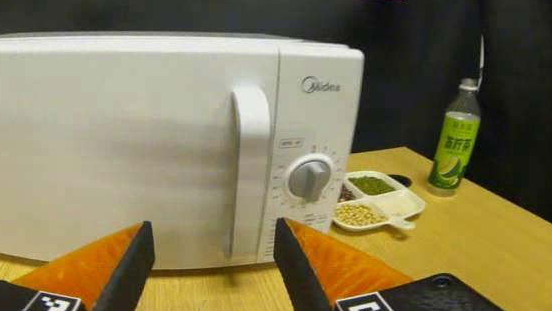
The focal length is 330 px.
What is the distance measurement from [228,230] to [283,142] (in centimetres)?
10.0

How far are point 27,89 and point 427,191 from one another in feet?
1.862

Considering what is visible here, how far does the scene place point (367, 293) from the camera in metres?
0.091

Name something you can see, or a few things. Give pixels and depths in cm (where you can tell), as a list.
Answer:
- white microwave [85, 144]: 20.0 cm
- wooden table [485, 254]
- green bottle [453, 149]: 45.9 cm

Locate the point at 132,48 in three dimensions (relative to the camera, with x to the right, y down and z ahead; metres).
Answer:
(-0.094, -0.078, 0.183)

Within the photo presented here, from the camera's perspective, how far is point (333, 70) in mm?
239

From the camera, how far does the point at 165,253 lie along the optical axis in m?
0.269

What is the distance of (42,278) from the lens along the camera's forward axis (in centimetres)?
8.2

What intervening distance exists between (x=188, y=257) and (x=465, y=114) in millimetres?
439

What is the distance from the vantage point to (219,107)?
0.721 ft

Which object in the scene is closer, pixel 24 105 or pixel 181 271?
pixel 24 105

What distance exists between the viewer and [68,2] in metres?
0.443

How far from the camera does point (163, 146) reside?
8.67 inches

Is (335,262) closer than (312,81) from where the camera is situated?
Yes

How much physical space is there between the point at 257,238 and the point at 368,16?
0.652 m

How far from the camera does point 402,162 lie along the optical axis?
25.14 inches

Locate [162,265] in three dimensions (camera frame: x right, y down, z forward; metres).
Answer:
(-0.100, 0.124, 0.276)

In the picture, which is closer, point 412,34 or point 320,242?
point 320,242
